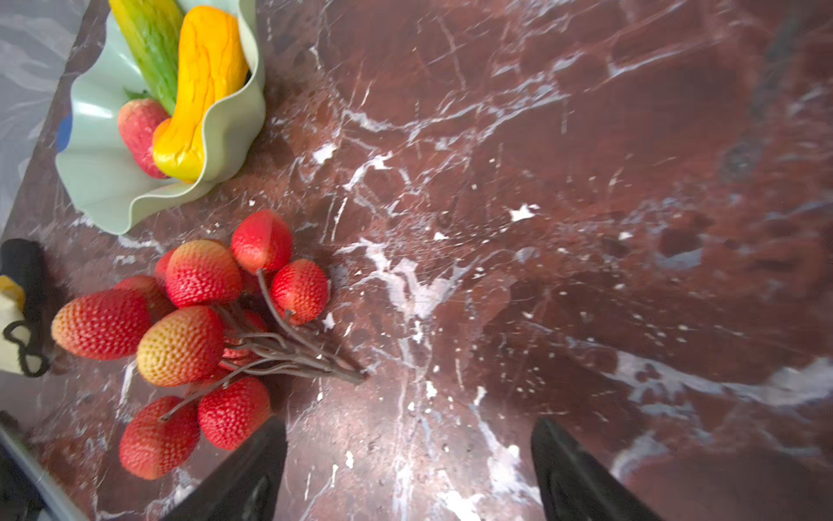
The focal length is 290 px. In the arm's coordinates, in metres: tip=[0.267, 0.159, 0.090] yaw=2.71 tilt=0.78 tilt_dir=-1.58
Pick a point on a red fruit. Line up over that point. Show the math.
Red fruit: pixel (100, 326)
Going straight down, the gripper lands at: (456, 387)
Error right in the picture: about -0.168 m
Error up in the picture: about 0.033 m
Picture right, in the arm's axes = (cos(yaw), sin(yaw)) = (cos(2.71), sin(2.71)) = (-0.908, 0.418)
Picture up, in the arm's axes = (-sin(yaw), cos(yaw)) = (-0.418, -0.908)
Move = error right * picture right + error up * picture up = -0.168 * (-0.908, 0.418) + 0.033 * (-0.418, -0.908) = (0.139, -0.100) m
New position = tip + move = (0.267, 0.159) + (0.139, -0.100) = (0.406, 0.059) m
Length of the move = sqrt(0.139^2 + (-0.100)^2) = 0.171 m
Lined up already (within 0.02 m)? 0.171 >= 0.02, so no
